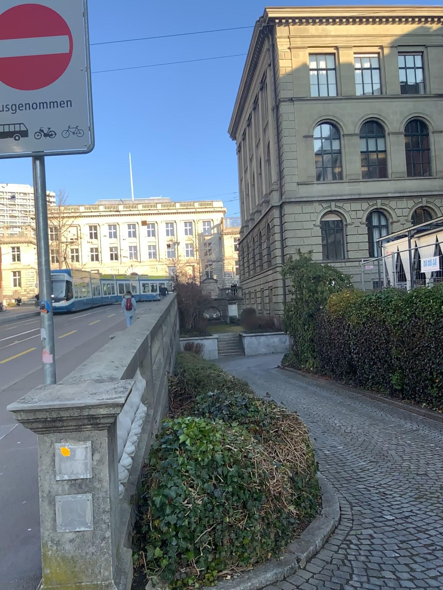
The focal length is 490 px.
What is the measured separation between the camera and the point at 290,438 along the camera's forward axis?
4.32 meters

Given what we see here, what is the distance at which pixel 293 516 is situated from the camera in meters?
3.61

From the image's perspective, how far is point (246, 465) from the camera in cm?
313

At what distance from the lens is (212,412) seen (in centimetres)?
463

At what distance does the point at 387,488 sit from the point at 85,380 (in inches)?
139

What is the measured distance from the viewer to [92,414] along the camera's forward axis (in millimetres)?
2295

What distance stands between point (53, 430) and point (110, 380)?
1.43 ft

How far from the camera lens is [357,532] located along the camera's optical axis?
3863mm

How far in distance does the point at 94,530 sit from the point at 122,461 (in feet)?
1.16

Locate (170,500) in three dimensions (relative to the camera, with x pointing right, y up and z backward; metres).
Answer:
(-0.28, -1.21, -2.81)

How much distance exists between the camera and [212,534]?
2.88 metres

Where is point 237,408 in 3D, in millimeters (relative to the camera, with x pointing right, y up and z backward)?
(161, -1121, -4617)

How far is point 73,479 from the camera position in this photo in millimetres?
2322

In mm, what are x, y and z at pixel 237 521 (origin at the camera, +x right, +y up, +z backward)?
(104, -1412, -2988)

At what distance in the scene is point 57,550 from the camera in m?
2.32
